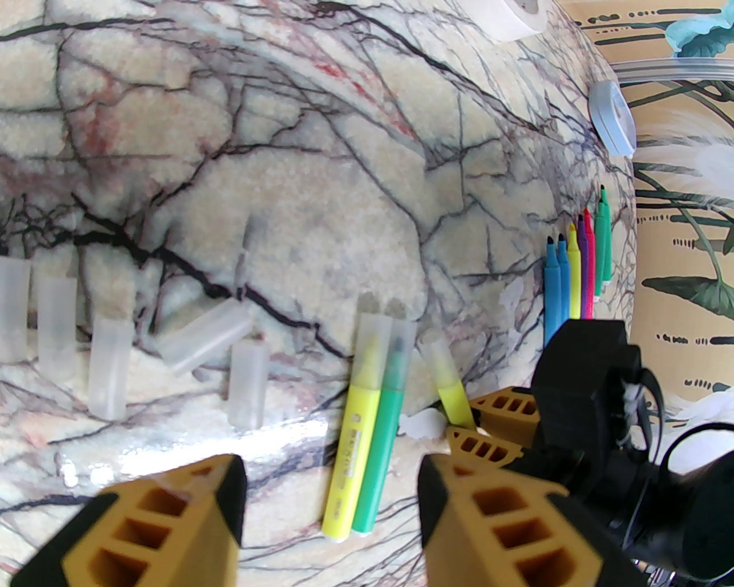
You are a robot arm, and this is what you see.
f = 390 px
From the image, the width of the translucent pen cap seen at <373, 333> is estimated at 0.6 inches.
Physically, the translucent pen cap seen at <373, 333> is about 1.4 inches in length.
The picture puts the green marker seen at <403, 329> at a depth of 7.3 inches.
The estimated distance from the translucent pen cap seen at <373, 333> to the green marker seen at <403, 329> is 0.7 inches.
